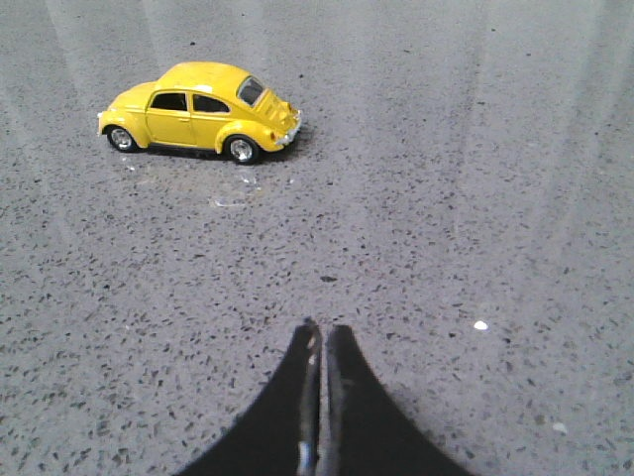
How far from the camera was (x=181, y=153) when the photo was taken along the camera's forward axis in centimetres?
27.2

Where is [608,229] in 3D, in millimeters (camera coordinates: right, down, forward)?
(122, 1, 207)

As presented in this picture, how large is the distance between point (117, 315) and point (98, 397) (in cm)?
3.4

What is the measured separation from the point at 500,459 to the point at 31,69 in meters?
0.415

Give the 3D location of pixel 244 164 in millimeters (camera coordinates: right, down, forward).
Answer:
(-41, -34, 259)

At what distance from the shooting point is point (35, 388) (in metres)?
0.156

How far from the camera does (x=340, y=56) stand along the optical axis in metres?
0.384

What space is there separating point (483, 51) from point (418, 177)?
192mm

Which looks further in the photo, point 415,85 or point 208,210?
point 415,85

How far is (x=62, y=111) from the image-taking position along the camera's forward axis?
320mm

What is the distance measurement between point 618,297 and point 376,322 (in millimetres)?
89

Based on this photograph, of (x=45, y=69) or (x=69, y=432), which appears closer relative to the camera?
(x=69, y=432)

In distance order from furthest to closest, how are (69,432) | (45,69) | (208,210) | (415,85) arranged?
1. (45,69)
2. (415,85)
3. (208,210)
4. (69,432)

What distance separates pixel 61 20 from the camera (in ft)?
1.609

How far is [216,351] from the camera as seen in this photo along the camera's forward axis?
0.165 m

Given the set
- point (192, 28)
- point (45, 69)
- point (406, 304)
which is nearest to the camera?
point (406, 304)

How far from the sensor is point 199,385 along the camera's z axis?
155 mm

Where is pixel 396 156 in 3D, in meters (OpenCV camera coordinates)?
(0.041, -0.038, 0.260)

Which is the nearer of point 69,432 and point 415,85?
point 69,432

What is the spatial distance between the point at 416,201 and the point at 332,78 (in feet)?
0.516

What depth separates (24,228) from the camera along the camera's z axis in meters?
0.222

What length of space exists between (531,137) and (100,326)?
23.4 centimetres

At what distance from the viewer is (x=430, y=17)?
1.490ft
